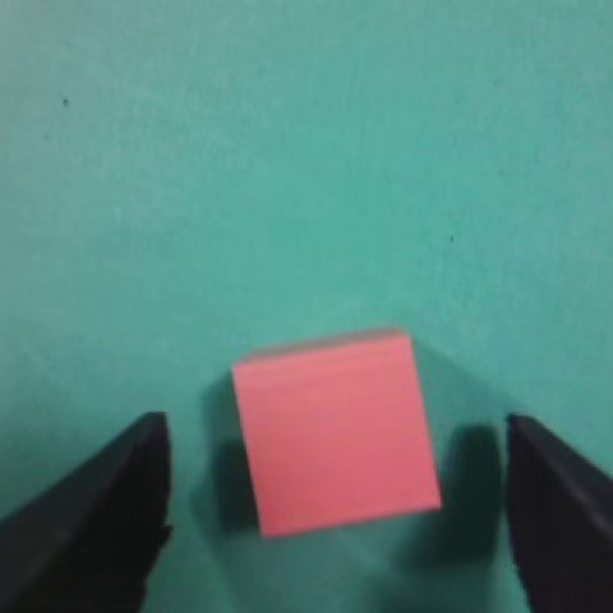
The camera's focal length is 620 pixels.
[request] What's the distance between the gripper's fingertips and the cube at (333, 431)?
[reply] 1.2 centimetres.
